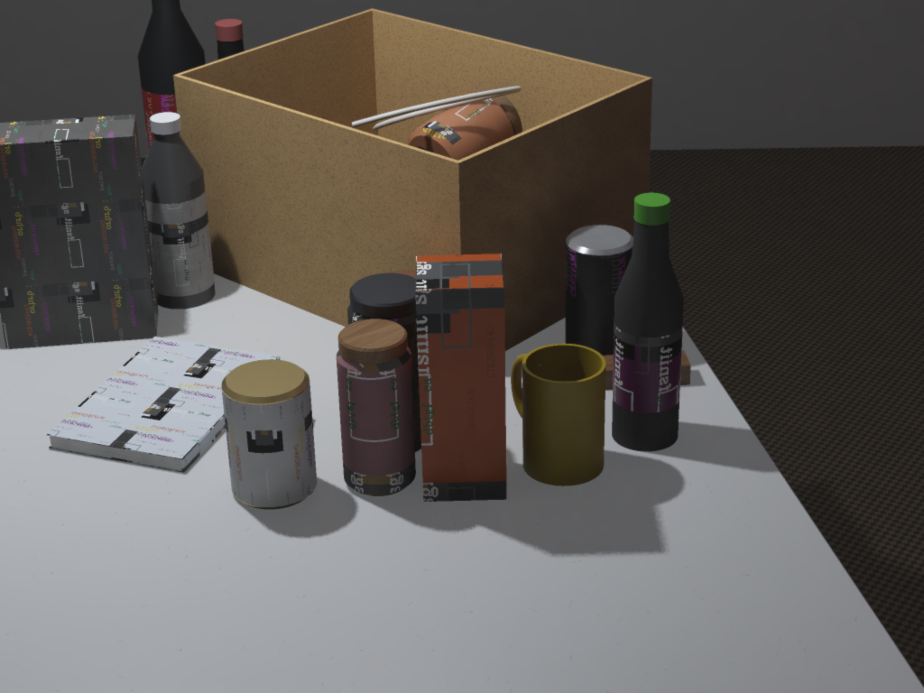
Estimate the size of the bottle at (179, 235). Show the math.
Physical span ≈ 20.7 cm
Opposite edges: (166, 112), (187, 307)
Span in the image = √((187 − 166)² + (307 − 112)²) = 196 px
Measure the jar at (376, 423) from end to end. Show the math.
Physical span ≈ 15.2 cm
Opposite edges: (372, 319), (379, 496)
Span in the image = √((379 − 372)² + (496 − 319)²) = 177 px
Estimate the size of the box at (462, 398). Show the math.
Physical span ≈ 21.2 cm
Opposite edges: (458, 254), (465, 500)
Span in the image = √((465 − 458)² + (500 − 254)²) = 246 px
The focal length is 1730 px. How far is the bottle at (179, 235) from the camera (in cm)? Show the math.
Distance = focal length × physical span / span in the image = 1730 × 20.7 / 196 = 182.7 cm
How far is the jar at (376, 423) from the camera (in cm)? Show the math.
Distance = focal length × physical span / span in the image = 1730 × 15.2 / 177 = 148.6 cm
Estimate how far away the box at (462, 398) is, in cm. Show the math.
Distance = focal length × physical span / span in the image = 1730 × 21.2 / 246 = 149.1 cm
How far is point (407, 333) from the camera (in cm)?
148.4
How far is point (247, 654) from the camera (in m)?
1.30
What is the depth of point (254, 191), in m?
1.79
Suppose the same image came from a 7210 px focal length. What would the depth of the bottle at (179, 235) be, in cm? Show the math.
Distance = focal length × physical span / span in the image = 7210 × 20.7 / 196 = 761.5 cm
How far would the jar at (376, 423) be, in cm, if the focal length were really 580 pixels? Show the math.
Distance = focal length × physical span / span in the image = 580 × 15.2 / 177 = 49.8 cm
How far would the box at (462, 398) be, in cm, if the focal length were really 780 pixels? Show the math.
Distance = focal length × physical span / span in the image = 780 × 21.2 / 246 = 67.2 cm
